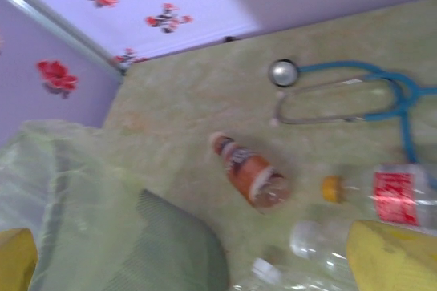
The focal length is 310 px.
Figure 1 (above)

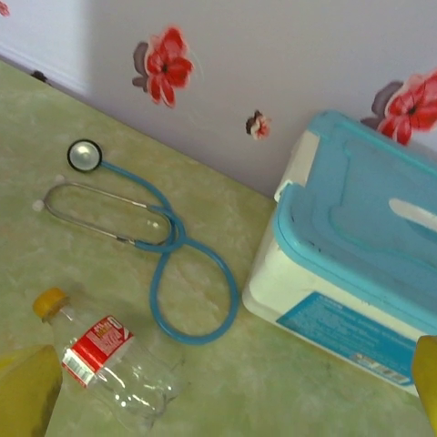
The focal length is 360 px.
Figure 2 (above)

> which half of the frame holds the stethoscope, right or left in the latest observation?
left
